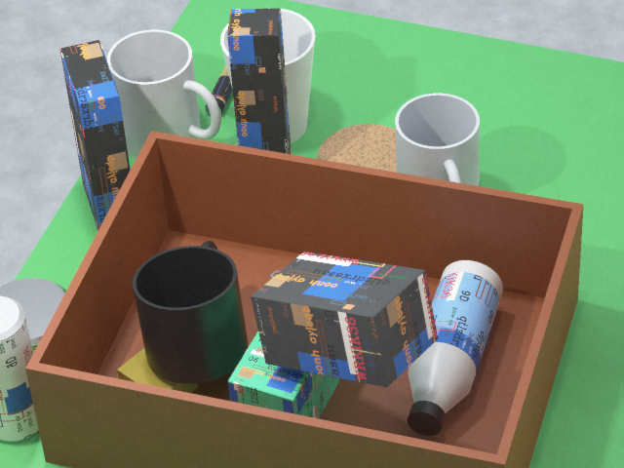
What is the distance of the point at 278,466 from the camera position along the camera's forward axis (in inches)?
67.03

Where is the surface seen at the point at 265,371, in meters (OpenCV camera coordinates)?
(-0.039, 0.115, 1.755)

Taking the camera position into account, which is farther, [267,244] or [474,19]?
[474,19]

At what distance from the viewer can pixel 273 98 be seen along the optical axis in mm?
1938

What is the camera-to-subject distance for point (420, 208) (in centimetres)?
186.9

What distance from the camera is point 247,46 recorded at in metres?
1.90

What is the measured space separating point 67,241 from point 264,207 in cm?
20.0

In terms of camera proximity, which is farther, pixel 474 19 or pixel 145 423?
pixel 474 19

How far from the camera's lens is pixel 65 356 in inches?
69.87

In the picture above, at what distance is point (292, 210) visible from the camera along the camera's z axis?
1919 millimetres

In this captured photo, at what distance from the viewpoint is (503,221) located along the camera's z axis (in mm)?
1850

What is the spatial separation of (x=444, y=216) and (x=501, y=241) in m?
0.06

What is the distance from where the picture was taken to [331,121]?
2.09 m

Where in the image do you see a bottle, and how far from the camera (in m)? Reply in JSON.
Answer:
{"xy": [455, 343], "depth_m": 1.793}

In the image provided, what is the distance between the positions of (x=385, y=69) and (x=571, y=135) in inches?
8.32

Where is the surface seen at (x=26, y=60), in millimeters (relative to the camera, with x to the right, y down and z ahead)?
(-494, -299, 3629)

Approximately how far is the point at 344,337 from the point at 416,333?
6.4cm

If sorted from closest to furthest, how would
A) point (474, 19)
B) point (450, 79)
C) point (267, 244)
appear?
point (267, 244) → point (450, 79) → point (474, 19)
